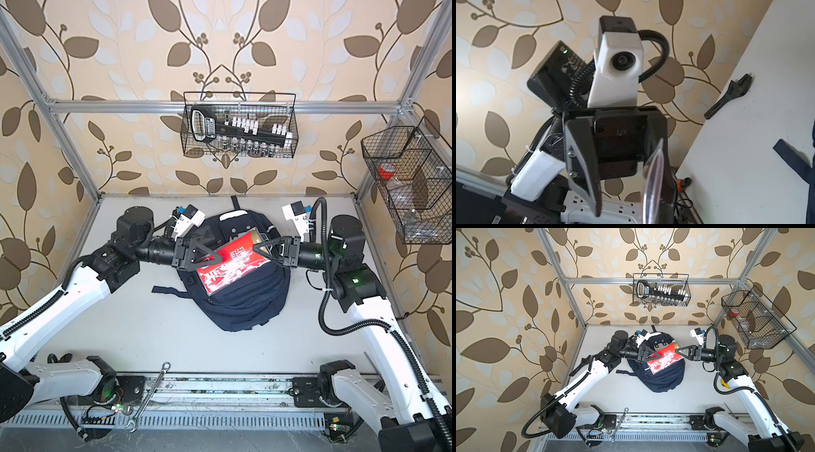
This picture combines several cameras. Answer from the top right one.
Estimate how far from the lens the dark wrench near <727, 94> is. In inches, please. about 27.9 inches
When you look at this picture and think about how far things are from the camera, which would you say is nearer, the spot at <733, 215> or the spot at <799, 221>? the spot at <799, 221>
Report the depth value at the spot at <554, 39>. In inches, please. about 28.5 inches
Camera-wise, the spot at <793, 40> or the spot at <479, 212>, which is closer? the spot at <793, 40>
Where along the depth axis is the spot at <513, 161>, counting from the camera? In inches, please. about 31.3 inches
